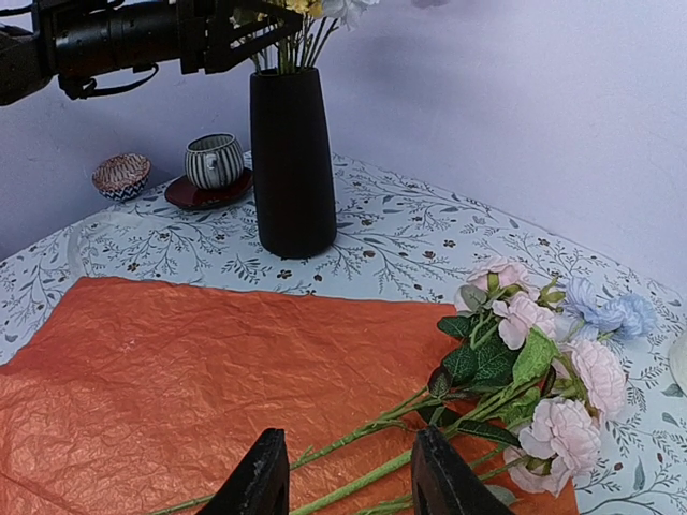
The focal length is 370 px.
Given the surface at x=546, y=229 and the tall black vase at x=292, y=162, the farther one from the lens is the surface at x=546, y=229.
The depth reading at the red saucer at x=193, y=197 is 55.1 centimeters.
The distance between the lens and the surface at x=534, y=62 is 39.7 centimeters.
